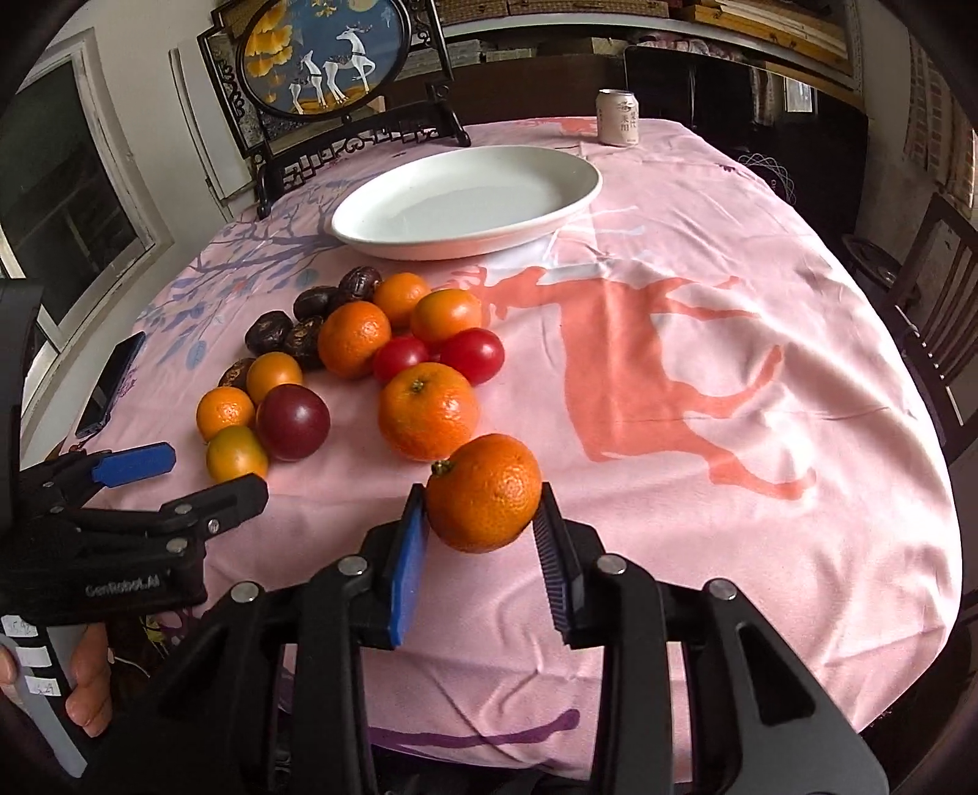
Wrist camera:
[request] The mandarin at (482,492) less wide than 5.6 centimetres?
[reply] yes
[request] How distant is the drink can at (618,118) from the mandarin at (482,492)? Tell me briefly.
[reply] My estimate is 56.9 centimetres.
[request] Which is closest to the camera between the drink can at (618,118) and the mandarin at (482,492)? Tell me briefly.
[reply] Going with the mandarin.
